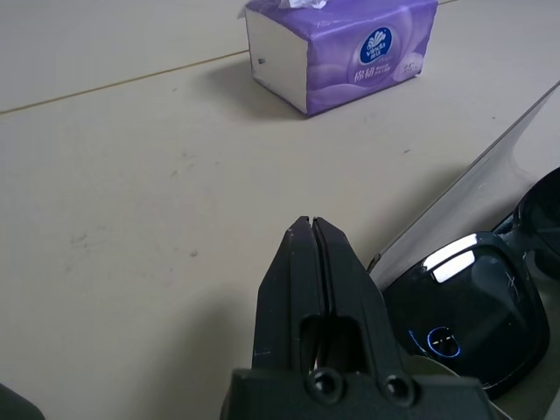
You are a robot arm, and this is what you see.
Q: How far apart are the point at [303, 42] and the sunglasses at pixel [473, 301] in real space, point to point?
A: 18.6 centimetres
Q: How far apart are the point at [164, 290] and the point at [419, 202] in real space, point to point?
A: 14.9 centimetres
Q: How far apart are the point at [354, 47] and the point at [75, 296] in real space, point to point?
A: 23.4 centimetres
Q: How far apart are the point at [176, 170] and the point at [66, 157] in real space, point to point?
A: 8.9 centimetres
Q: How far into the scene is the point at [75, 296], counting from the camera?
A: 17.1 centimetres
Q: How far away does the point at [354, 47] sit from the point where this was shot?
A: 24.3 centimetres
